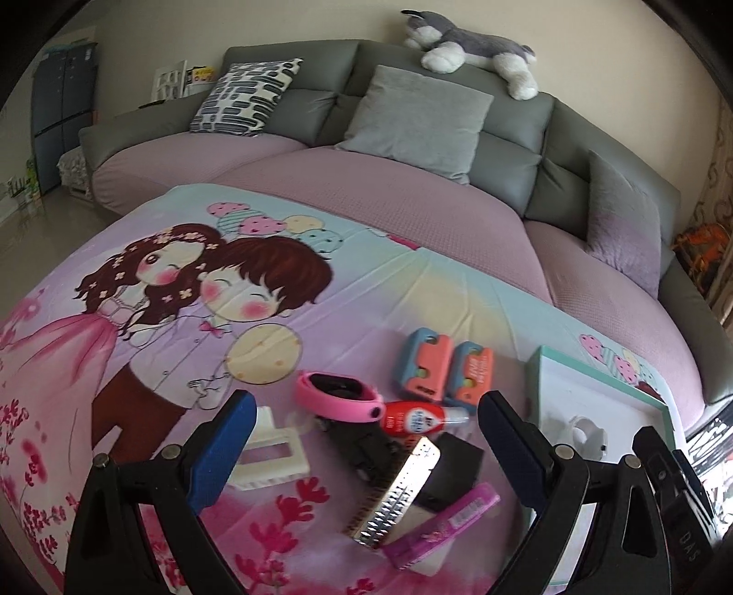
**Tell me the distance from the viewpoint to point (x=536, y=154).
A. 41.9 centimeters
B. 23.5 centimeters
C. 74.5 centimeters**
C

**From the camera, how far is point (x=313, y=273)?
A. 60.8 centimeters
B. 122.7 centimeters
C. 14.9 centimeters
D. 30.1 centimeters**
D

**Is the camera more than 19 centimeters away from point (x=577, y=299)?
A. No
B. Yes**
B

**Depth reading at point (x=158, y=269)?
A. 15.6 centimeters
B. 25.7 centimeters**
B

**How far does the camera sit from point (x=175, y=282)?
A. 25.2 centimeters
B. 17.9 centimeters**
A

